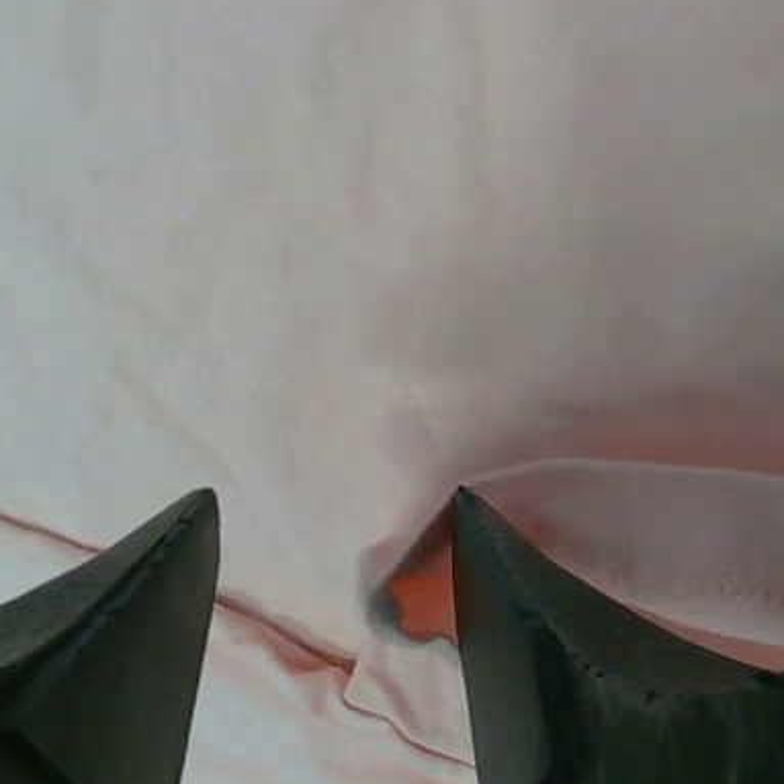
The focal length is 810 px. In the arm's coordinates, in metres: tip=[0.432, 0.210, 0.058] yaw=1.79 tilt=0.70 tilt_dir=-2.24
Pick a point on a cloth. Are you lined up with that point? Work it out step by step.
Cloth: pixel (600, 222)
Where the gripper would land if lowered straight down: (418, 440)
Offset right in the image ≈ 0.036 m
Offset up in the image ≈ 0.050 m
Image right, in the arm's axes = (cos(yaw), sin(yaw)) = (cos(1.79), sin(1.79)) = (-0.217, 0.976)
Image up, in the arm's axes = (-sin(yaw), cos(yaw)) = (-0.976, -0.217)
Move = offset right × image right + offset up × image up = 0.036 × (-0.217, 0.976) + 0.050 × (-0.976, -0.217) = (-0.057, 0.024) m
Target = tip + move = (0.432, 0.210) + (-0.057, 0.024) = (0.375, 0.234) m
Distance to move = √((-0.057)² + 0.024²) = 0.062 m
Lined up (within 0.02 m)? 0.062 ≥ 0.02, so no
